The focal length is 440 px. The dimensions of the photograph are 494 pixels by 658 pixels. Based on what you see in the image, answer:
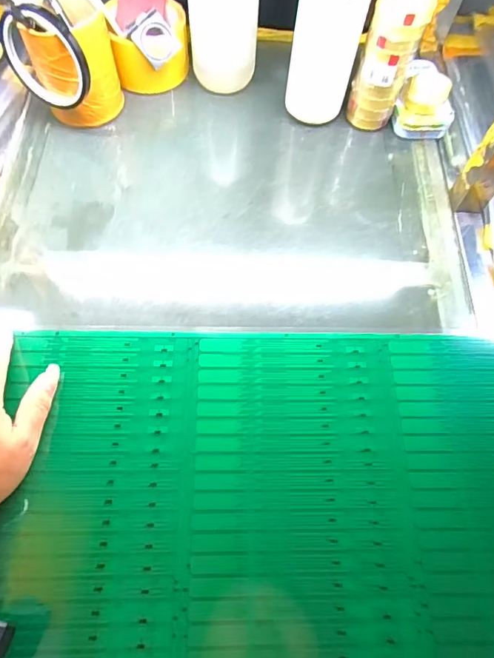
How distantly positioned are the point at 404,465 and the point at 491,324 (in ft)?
0.523

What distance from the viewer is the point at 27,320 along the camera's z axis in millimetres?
385

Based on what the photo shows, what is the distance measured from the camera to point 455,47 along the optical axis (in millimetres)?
561

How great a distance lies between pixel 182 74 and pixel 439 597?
56.6 centimetres

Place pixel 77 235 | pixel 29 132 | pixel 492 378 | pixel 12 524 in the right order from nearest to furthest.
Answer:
pixel 12 524
pixel 492 378
pixel 77 235
pixel 29 132

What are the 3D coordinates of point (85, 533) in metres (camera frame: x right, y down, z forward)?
(-0.116, 0.147, 0.315)

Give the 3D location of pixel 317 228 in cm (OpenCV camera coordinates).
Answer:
(7.0, -10.0, 43.3)

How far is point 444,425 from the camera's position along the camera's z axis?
35.4 cm

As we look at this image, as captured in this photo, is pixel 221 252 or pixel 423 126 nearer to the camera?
pixel 221 252

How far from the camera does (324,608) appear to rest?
0.305 metres

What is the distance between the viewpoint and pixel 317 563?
316mm

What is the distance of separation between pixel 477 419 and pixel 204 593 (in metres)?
0.250

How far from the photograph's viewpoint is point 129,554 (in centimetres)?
31.0

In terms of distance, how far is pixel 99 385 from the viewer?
363 mm

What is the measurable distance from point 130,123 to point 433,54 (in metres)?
0.391

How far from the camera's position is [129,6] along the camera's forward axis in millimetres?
484

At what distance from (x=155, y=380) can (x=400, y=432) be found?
20.4cm

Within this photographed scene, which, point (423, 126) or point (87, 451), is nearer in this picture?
point (87, 451)

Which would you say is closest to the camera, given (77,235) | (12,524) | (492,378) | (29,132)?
(12,524)

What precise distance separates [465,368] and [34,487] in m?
0.360

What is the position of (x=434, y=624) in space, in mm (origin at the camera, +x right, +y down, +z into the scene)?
(128, 202, 299)

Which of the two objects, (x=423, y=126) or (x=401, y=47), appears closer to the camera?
(x=401, y=47)

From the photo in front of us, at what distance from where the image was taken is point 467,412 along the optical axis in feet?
1.182
